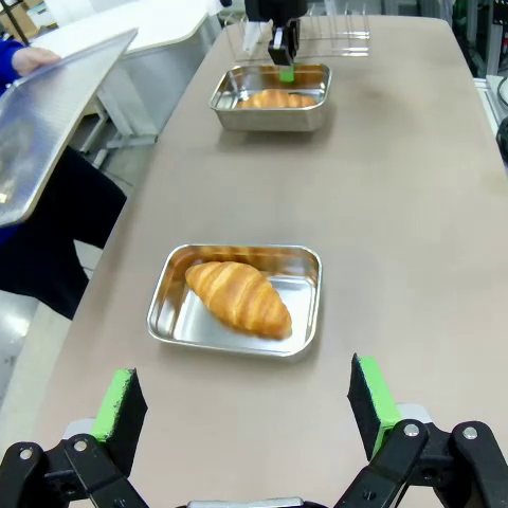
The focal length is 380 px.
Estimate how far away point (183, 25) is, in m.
1.023
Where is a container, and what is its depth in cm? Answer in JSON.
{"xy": [242, 82], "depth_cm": 63.8}
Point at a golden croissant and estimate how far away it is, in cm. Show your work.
Pixel: (235, 291)
Edges: (207, 263), (281, 337)
Span in pixels = √((281 − 207)² + (337 − 263)²) = 105 px
Real span ≈ 12.5 cm
Depth = focal length × real span ÷ span in pixels = 380 × 12.5 ÷ 105 = 45.2 cm
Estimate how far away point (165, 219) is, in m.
0.568
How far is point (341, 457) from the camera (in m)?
0.337
